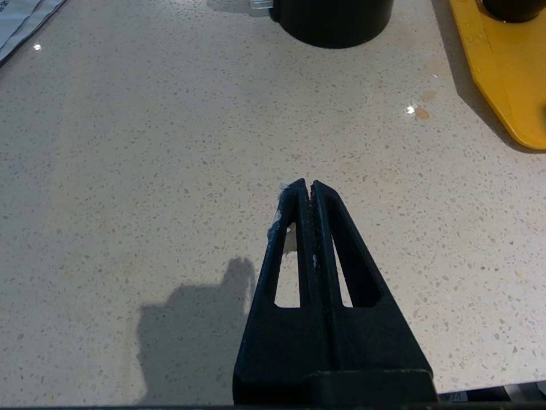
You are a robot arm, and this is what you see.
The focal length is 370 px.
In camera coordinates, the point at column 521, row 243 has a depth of 12.2 inches.
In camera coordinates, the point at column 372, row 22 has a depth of 15.2 inches.
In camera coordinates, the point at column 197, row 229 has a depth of 12.5 inches.
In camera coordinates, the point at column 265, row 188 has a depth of 13.1 inches.
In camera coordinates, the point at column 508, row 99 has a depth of 14.5 inches.
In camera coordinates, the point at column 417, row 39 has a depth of 16.0 inches.
